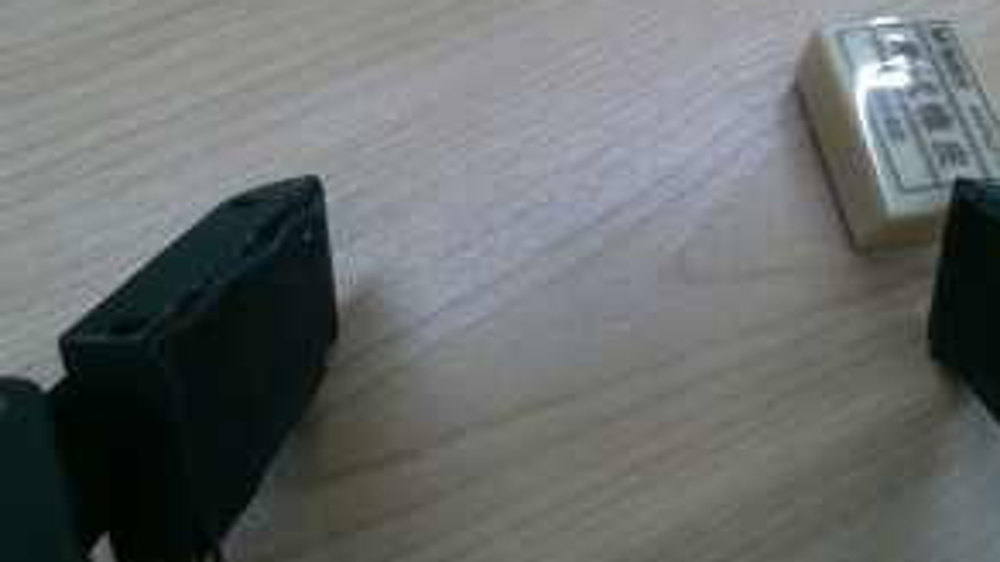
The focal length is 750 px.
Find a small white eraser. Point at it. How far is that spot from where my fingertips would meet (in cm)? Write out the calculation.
Where the fingertips would meet: pixel (625, 224), depth ≈ 11.4 cm
Small white eraser: pixel (912, 131), depth ≈ 10.2 cm
Ahead = object depth − fingertip depth = 10.2 − 11.4 = -1.2 cm
Right of the fingertips ≈ 3.9 cm
Down from the fingertips ≈ -1.3 cm
Distance = √(ahead² + right² + down²) = √((-1.2)² + 3.9² + (-1.3)²) = 4.3 cm
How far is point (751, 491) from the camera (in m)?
0.09
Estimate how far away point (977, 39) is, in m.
0.12
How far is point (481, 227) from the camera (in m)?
0.11
